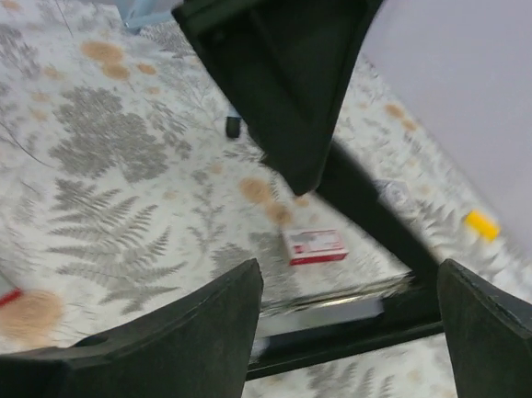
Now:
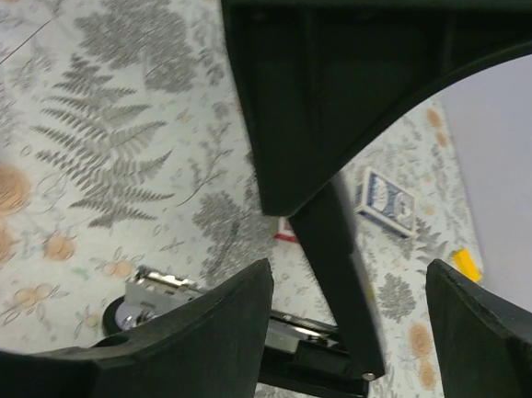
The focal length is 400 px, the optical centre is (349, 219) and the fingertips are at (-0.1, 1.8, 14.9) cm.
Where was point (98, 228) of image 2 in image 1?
[131, 313]
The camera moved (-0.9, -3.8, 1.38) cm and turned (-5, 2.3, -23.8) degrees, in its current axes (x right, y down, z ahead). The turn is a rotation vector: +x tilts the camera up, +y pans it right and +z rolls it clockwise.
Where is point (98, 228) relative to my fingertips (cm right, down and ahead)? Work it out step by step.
Same point in image 1: (131, 313)
Lens distortion: small
Without the rotation = (131, 313) rotated by (5, -2.3, 23.8) degrees = (99, 179)
Parallax in y = 179 − 228 = -49 px
Pixels from centre = 179 − 219 = -40 px
Depth = (focal length × move down − pixels from centre × move ahead) / parallax = (400 × (-3.8) − (-40) × 1.38) / (-49) = (-1520 − (-55.2)) / (-49) = -1464.8 / (-49) = 29.9 cm
Right of the camera ≈ -19.0 cm
Down from the camera ≈ 0.7 cm
Offset = (right, down, depth) − fingertips = (-19.0, 0.7, 29.9) − (-0.1, 1.8, 14.9) = (-18.9, -1.1, 15.0) cm
Between the fingers? no
